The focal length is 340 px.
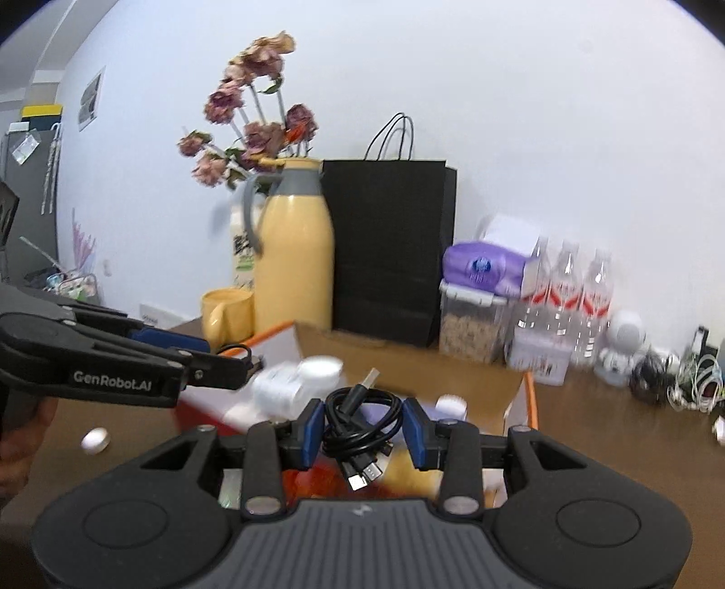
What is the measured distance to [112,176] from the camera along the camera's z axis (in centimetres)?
111.6

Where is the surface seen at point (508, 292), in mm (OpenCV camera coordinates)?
(214, -51, 465)

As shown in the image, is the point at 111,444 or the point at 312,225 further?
the point at 312,225

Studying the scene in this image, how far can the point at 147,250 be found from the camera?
3.562 ft

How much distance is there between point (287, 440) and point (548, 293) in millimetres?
564

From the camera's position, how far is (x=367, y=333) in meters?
0.630

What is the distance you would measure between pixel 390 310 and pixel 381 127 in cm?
38.5

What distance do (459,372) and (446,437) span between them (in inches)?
12.34

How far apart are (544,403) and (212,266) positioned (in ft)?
3.050

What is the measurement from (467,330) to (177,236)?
970mm

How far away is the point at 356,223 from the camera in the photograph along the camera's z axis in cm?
59.3

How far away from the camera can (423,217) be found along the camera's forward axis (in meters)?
0.524

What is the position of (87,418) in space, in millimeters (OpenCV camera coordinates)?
(-345, 115, 304)

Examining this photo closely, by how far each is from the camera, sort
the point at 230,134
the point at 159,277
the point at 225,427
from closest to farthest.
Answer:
the point at 225,427 < the point at 230,134 < the point at 159,277

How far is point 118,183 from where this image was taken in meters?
1.099

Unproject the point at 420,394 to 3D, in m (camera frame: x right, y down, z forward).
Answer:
(0.074, 0.088, 0.427)

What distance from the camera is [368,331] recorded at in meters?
0.628

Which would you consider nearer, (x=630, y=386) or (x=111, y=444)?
(x=111, y=444)

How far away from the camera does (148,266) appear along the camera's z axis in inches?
43.61

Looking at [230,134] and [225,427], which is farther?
[230,134]

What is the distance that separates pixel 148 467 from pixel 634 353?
684mm

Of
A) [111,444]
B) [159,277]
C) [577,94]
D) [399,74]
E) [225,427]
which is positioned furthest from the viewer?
[159,277]

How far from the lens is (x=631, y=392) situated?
45.5cm
